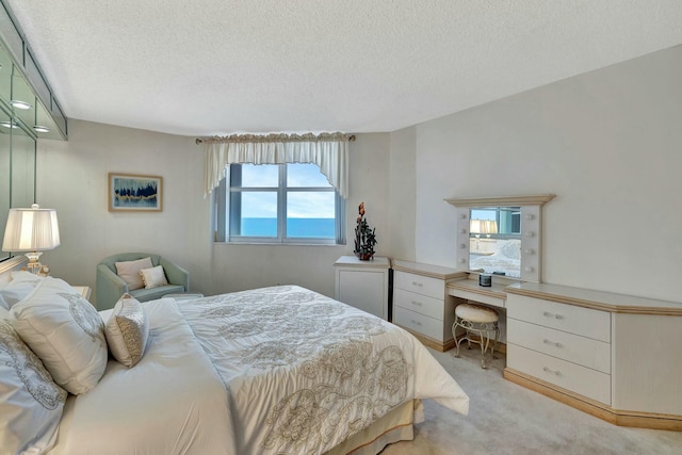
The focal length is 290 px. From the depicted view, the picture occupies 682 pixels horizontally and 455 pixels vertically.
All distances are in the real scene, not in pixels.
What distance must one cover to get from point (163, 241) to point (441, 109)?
3.90 meters

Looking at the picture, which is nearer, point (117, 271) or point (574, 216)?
point (574, 216)

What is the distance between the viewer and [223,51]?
2.09 meters

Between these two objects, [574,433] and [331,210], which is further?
[331,210]

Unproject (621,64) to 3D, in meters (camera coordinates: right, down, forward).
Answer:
(2.13, -1.23, 2.22)

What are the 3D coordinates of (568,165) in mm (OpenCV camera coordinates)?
(1932, -525, 2488)

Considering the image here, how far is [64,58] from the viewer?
218 centimetres

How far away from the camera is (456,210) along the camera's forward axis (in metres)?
3.27

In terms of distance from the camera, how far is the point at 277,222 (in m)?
4.32

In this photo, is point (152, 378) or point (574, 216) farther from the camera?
point (574, 216)

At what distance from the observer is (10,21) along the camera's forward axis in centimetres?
169

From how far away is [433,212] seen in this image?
3.52 metres

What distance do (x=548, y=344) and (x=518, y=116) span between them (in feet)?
6.65

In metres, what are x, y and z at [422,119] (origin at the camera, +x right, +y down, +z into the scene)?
(0.98, -1.30, 3.53)

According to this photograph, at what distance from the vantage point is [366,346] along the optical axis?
5.39 ft

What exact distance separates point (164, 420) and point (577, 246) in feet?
9.84

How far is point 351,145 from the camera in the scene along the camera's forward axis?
4016 millimetres

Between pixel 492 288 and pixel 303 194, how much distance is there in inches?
107

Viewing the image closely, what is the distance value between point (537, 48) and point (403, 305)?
257 centimetres

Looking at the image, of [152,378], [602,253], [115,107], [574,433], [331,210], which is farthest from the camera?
[331,210]

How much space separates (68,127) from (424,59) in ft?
13.1

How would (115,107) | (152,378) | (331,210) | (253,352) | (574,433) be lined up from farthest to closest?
(331,210) → (115,107) → (574,433) → (253,352) → (152,378)

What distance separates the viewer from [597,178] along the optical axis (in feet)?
7.70
